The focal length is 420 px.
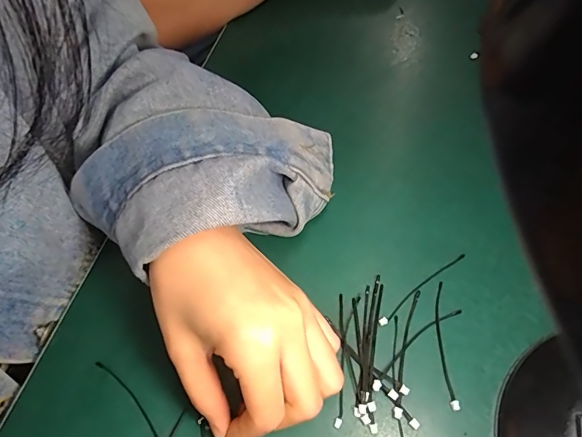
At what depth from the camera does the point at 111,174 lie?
0.776 feet

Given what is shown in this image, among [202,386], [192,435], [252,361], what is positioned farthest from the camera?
[192,435]

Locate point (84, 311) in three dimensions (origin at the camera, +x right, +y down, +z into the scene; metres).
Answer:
(-0.128, 0.058, 0.259)

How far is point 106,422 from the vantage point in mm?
226

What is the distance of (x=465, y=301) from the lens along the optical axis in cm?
25.2

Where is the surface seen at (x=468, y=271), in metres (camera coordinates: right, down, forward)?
(0.111, 0.033, 0.262)

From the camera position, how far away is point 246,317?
0.176m

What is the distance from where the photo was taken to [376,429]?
0.710 feet

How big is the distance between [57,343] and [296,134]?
19.4 cm

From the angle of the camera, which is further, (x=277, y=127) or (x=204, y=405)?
(x=277, y=127)

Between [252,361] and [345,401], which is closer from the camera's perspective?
[252,361]

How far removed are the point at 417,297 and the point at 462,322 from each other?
0.094 feet

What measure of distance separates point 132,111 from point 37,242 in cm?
9.4

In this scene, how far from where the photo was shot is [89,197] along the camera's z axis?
0.243 meters

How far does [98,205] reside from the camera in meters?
0.236

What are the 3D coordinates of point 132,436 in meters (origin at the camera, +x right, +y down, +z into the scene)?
(-0.084, 0.115, 0.222)

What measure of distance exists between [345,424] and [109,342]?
0.145 metres

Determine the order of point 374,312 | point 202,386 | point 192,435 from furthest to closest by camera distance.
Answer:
1. point 374,312
2. point 192,435
3. point 202,386

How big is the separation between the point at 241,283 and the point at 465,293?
0.146 meters

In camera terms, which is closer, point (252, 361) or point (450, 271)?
point (252, 361)

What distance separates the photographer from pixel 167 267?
0.621ft

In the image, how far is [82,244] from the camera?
0.269m

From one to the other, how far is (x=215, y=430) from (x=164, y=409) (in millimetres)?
40
